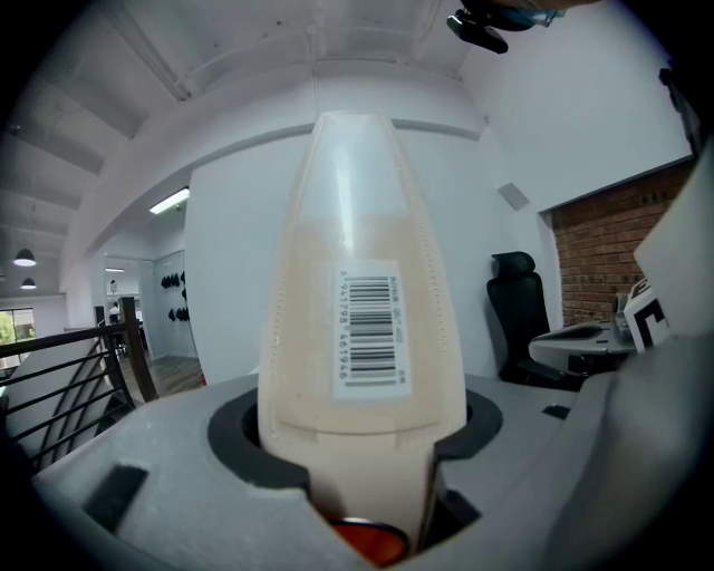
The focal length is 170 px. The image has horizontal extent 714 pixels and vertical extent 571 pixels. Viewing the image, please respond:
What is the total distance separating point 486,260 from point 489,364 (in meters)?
0.712

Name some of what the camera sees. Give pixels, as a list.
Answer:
- box [363,325]

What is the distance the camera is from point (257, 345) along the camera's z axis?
0.853m

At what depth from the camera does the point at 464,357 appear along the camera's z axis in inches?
36.08

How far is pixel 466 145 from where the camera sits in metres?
0.933

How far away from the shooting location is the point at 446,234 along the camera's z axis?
0.913 meters

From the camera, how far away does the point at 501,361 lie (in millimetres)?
916

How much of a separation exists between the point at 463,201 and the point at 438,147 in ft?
1.424

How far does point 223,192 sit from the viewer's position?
840 millimetres

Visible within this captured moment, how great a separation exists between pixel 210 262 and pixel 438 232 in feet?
4.582

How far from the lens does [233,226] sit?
2.777 ft

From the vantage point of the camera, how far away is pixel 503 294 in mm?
788

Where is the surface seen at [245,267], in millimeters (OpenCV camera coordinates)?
(-634, -98, 852)

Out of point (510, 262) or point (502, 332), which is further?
point (502, 332)

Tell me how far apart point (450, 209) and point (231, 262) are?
1356mm

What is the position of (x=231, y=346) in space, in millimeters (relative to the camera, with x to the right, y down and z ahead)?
(-762, 376, 844)
